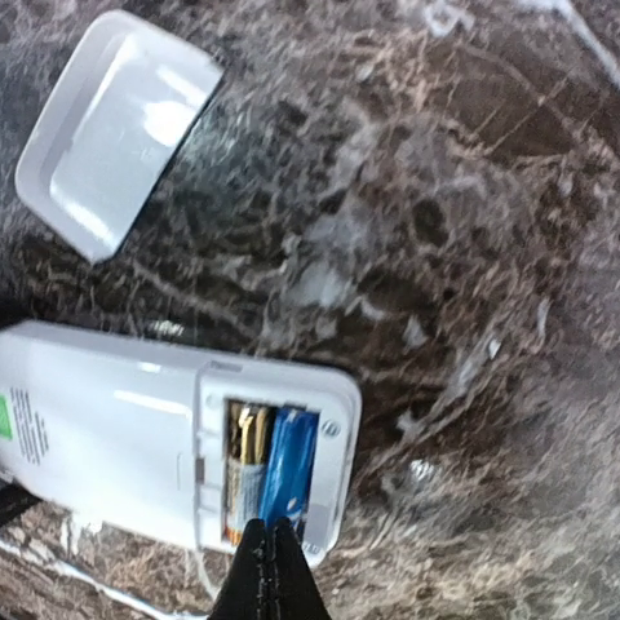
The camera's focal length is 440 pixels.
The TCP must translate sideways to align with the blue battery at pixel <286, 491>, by 0.4 cm right.
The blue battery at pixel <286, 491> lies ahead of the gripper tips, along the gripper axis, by 0.8 cm.
